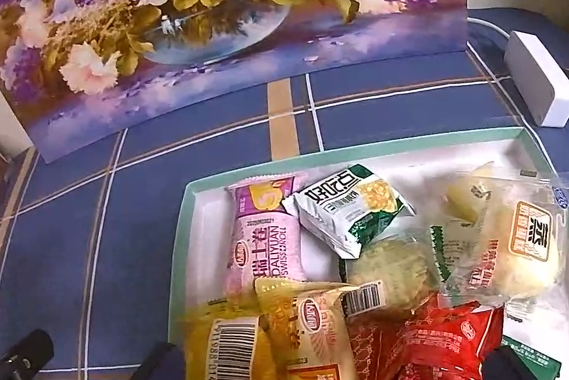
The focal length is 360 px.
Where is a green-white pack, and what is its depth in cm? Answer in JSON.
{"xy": [354, 206], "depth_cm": 23.5}
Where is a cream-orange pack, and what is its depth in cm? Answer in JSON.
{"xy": [319, 354], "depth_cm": 18.1}
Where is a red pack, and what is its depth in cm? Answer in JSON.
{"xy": [425, 358], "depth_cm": 14.7}
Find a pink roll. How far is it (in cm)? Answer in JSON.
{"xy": [264, 238], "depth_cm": 23.4}
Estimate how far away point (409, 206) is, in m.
0.25
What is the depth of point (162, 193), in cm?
32.0
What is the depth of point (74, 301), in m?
0.28
